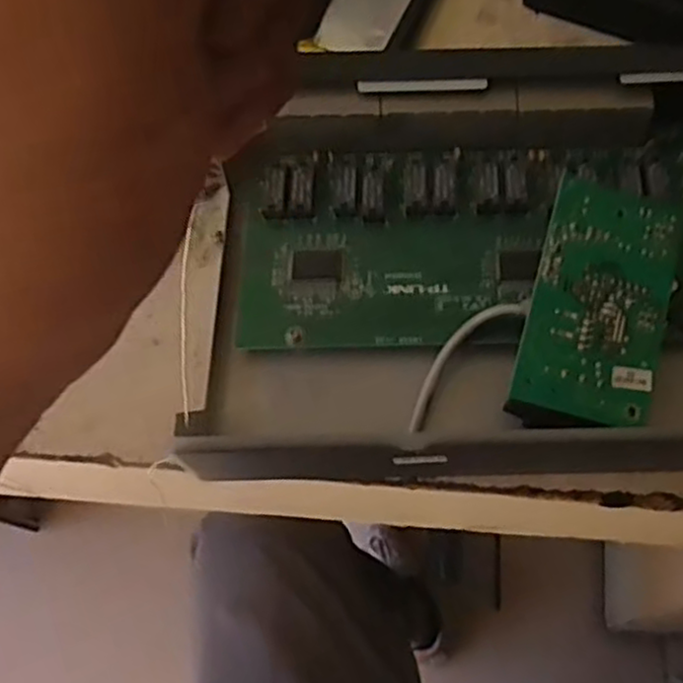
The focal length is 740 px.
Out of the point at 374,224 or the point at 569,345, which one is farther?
the point at 374,224

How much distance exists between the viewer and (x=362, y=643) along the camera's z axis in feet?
1.856

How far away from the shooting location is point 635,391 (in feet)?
0.850

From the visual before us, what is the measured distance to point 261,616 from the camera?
1.793 feet

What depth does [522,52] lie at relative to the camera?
36.0cm

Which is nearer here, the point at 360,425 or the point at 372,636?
the point at 360,425

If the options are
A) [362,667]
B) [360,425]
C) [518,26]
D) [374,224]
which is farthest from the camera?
[362,667]

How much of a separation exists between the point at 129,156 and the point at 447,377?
0.220 m

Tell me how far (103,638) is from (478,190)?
92.1cm

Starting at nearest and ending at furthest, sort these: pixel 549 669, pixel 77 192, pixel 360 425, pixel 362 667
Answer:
pixel 77 192
pixel 360 425
pixel 362 667
pixel 549 669

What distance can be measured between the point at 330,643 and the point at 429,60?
0.409 meters

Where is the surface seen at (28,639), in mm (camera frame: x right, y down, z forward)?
(-397, 386, 1020)

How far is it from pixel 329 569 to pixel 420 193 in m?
0.364

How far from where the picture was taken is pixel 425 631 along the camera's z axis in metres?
0.888

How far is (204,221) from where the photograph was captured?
1.149ft

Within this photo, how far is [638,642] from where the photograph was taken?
93.4cm

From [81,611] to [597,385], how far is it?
3.099ft

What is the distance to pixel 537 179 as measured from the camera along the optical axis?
0.320m

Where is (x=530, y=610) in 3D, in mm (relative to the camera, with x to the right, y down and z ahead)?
(252, 356, 945)

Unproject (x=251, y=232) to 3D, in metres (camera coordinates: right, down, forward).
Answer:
(-0.038, -0.048, 0.335)

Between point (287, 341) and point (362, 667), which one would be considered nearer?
point (287, 341)

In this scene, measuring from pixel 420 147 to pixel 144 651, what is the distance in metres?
0.903

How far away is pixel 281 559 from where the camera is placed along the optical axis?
0.574m
